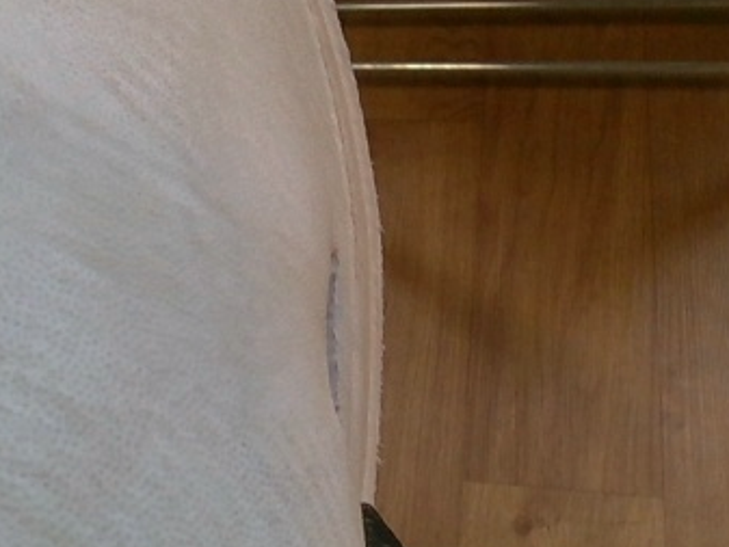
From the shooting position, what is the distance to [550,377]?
0.53 metres

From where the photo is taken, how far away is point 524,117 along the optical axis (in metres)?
0.62

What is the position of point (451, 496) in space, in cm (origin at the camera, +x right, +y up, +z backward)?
(4.9, -12.9, -49.8)

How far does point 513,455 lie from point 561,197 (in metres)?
0.18

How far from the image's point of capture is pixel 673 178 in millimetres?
586

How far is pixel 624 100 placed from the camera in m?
0.62

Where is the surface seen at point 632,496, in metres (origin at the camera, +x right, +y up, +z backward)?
(0.149, -0.125, -0.493)

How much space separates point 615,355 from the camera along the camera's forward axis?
1.742 ft

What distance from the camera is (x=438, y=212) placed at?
58.7 centimetres

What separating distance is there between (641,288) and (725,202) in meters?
0.08

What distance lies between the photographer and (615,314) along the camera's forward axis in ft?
1.78

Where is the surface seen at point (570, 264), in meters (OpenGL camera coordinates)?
(0.127, 0.004, -0.561)

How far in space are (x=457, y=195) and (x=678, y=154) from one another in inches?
5.64

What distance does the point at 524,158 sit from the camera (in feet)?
1.98

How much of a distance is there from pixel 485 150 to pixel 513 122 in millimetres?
31

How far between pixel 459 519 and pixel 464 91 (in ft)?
1.00

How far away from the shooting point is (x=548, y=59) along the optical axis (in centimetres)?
63.3

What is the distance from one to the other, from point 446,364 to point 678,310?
0.462ft
